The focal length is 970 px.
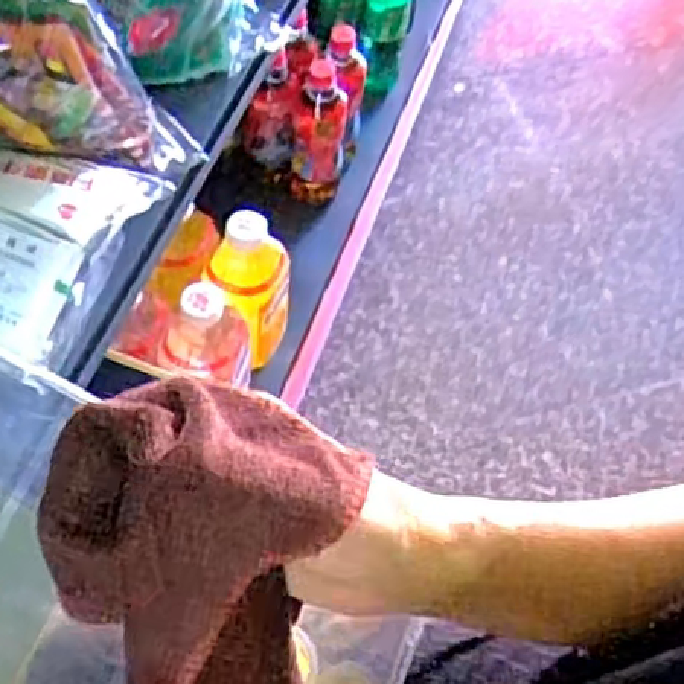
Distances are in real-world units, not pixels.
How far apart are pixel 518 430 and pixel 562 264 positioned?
308mm

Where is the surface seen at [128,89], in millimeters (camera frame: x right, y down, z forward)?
(-146, -174, 652)

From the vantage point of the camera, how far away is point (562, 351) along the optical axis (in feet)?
4.527

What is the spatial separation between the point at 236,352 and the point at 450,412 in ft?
1.309

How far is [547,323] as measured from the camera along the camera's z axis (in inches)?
55.08

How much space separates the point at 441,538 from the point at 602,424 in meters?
0.988

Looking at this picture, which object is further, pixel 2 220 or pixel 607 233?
pixel 607 233

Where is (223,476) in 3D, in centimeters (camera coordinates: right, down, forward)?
(-3.8, 4.2, 31.2)

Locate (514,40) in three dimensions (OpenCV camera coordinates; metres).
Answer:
(0.304, -0.535, 1.698)

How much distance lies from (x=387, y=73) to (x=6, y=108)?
89.9 cm

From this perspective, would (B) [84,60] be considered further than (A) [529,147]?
No

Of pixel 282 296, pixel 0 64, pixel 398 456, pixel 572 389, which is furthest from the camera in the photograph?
pixel 572 389

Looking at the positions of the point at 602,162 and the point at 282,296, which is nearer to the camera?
the point at 282,296

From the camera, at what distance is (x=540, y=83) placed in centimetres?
167.7

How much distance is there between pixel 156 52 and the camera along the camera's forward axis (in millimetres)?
745

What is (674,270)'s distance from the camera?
4.860ft

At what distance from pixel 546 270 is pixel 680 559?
1074 millimetres

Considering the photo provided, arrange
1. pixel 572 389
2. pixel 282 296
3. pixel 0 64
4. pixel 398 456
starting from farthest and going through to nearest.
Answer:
pixel 572 389
pixel 398 456
pixel 282 296
pixel 0 64

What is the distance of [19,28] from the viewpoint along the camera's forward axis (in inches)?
22.37

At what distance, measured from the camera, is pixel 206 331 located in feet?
3.188

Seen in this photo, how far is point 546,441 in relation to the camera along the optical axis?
49.89 inches

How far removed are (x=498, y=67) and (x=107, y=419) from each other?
146.9 cm

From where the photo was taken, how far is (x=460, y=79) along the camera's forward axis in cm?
160.1
